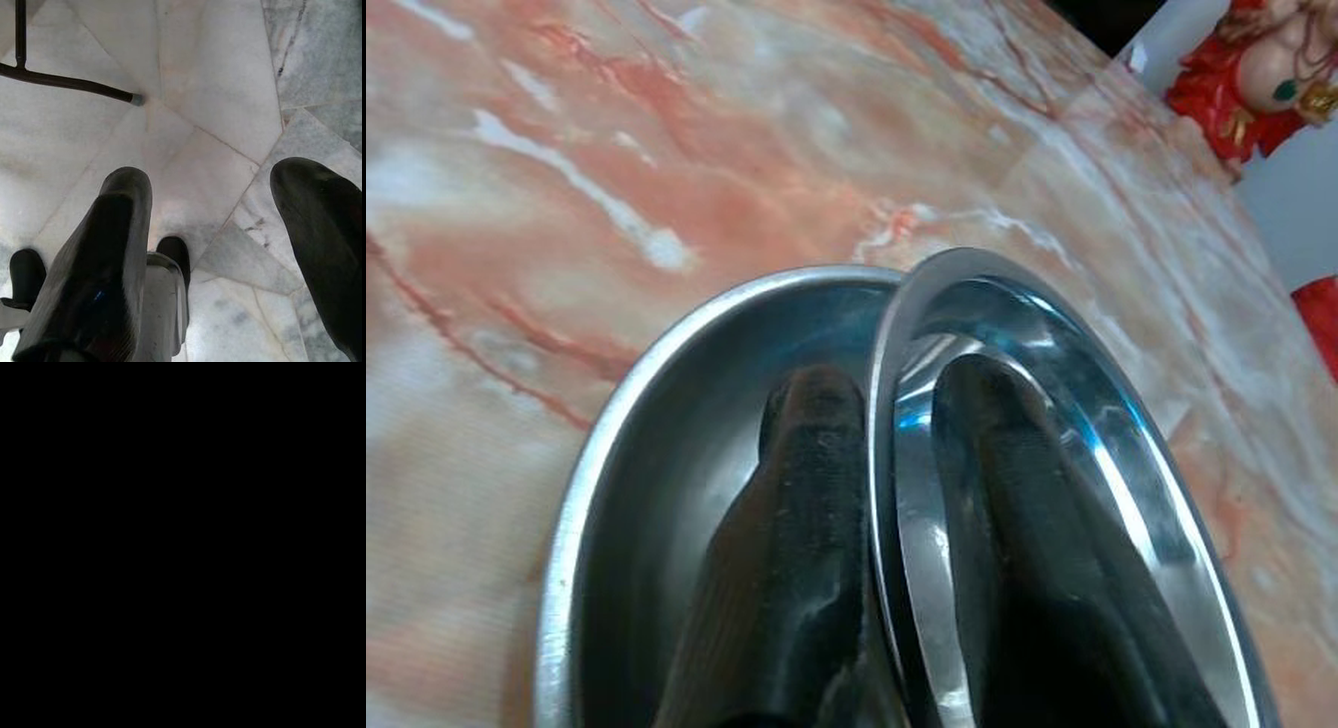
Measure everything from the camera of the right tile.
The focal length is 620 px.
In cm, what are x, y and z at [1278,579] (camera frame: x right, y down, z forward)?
(19.7, 10.3, 28.3)

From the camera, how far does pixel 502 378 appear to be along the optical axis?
142 mm

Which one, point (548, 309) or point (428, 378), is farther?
point (548, 309)

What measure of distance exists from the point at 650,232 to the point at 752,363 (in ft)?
0.204

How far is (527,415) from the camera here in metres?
0.140

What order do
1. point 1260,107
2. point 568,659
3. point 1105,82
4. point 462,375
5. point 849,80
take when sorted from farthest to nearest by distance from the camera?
1. point 1260,107
2. point 1105,82
3. point 849,80
4. point 462,375
5. point 568,659

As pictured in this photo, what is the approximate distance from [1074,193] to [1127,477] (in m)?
0.276

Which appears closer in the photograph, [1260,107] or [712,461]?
[712,461]

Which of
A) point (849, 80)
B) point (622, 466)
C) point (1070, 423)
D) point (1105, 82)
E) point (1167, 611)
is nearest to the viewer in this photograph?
point (1167, 611)

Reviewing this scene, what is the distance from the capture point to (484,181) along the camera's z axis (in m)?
0.169

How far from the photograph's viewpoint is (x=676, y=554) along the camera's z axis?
5.02 inches

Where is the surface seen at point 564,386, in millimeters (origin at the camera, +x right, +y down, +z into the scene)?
(-72, 6, 149)

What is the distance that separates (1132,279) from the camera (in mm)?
385

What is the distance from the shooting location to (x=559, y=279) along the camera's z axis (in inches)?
6.49

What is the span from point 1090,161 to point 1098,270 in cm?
15.3

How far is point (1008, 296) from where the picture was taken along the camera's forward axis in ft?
0.507

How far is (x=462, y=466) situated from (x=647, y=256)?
82mm

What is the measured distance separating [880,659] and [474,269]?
14.1 centimetres

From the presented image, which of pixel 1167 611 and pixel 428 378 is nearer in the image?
pixel 1167 611

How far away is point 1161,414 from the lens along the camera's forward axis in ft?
1.007

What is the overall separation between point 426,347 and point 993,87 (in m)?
0.416

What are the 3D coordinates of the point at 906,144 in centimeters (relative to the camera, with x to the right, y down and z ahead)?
(2.5, -11.2, 31.8)

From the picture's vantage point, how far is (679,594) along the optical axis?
124 millimetres
